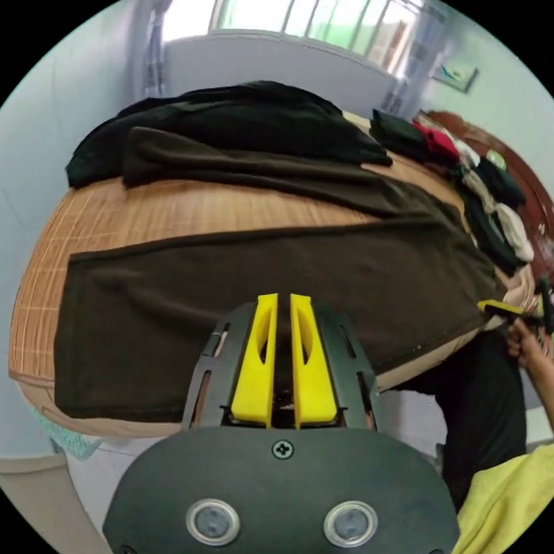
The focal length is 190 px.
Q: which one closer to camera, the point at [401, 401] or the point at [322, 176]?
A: point at [322, 176]
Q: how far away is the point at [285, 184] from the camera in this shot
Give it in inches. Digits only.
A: 16.1
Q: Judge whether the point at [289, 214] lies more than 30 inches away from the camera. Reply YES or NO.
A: NO
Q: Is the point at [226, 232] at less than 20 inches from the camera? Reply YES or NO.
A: YES
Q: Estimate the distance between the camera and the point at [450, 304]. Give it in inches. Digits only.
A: 12.3
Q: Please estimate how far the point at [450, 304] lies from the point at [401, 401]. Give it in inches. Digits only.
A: 33.7
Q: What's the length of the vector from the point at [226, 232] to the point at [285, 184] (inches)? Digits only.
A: 7.9
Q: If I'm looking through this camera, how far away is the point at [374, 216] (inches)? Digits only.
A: 16.4
